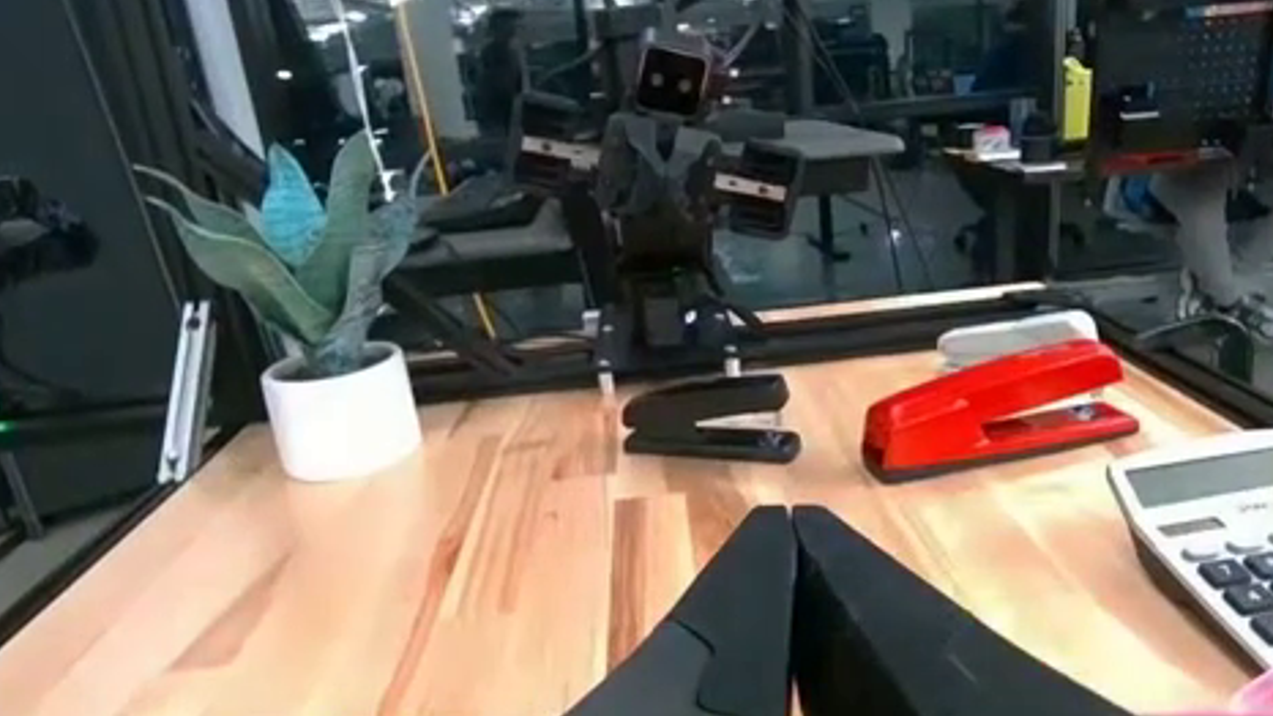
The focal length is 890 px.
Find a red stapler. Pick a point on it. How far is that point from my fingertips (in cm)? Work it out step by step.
Where the fingertips would meet: pixel (800, 540), depth ~ 10.9 cm
Red stapler: pixel (979, 416), depth ~ 53.8 cm
Forward = object depth - fingertip depth = 53.8 - 10.9 = 42.9 cm
Right of the fingertips ~ 15.1 cm
Down from the fingertips ~ -0.2 cm
Distance = sqrt(forward**2 + right**2 + down**2) = sqrt(42.9**2 + 15.1**2 + (-0.2)**2) = 45.5 cm
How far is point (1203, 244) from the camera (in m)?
3.091
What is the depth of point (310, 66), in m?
3.478
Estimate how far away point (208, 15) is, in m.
3.146
